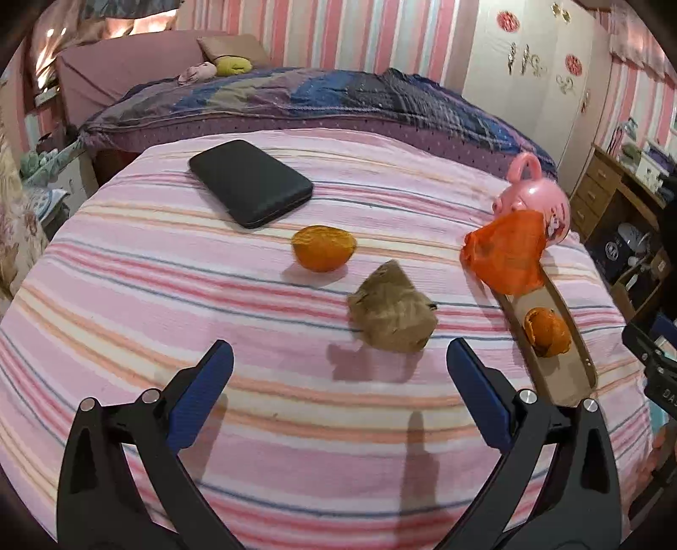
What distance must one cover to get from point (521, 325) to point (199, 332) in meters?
0.214

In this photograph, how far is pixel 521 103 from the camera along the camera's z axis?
1.429 m

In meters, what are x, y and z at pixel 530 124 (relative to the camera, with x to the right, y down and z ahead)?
(1.657, -1.246, 1.529)

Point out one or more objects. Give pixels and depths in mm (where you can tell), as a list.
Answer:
- brown flat board [569, 372]
- orange peel [323, 248]: 168 mm
- crumpled brown paper wad [391, 311]: 123 mm
- pink cartoon mug [535, 203]: 188 mm
- black phone-like case [249, 188]: 221 mm
- orange plastic bag [507, 258]: 159 mm

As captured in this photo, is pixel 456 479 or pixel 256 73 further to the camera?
pixel 256 73

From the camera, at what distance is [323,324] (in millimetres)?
151

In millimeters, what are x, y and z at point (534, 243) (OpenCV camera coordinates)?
(142, -19, 150)

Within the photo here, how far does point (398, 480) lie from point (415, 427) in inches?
1.17

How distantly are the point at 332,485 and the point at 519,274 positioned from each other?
173 mm

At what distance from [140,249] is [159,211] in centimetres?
5.3

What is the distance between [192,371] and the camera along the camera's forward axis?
79 mm

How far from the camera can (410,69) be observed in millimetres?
1901

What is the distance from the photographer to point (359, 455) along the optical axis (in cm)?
10.0

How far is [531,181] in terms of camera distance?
201 mm

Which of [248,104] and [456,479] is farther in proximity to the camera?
[248,104]

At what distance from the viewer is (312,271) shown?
17.8 centimetres

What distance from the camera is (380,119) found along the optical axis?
64.8 cm

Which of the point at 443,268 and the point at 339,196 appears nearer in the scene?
the point at 443,268
